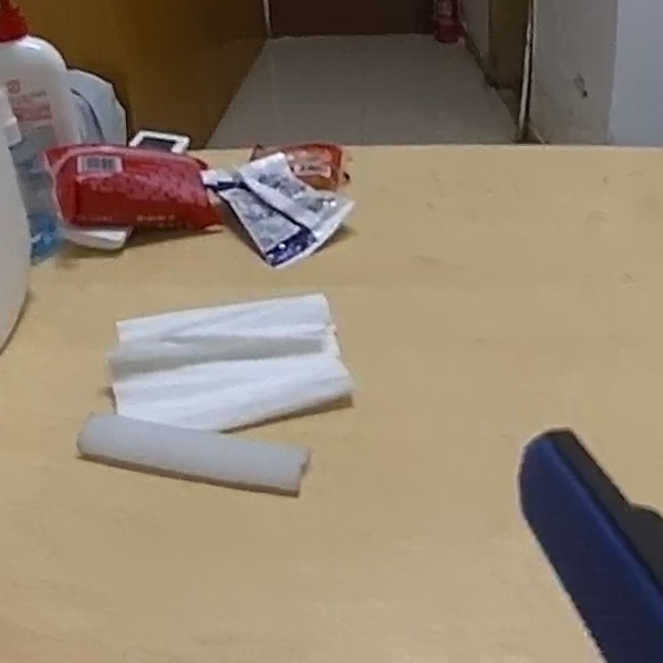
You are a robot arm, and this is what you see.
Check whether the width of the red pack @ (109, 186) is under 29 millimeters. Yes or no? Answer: no
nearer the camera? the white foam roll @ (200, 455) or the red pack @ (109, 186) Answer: white foam roll
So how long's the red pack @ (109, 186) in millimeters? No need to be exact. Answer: 107
